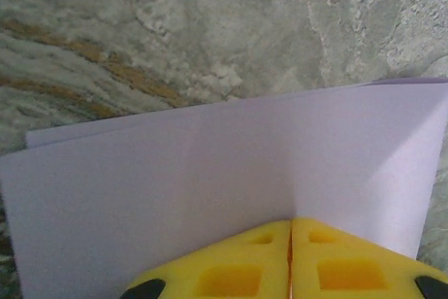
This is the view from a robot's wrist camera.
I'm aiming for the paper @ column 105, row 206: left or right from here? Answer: left
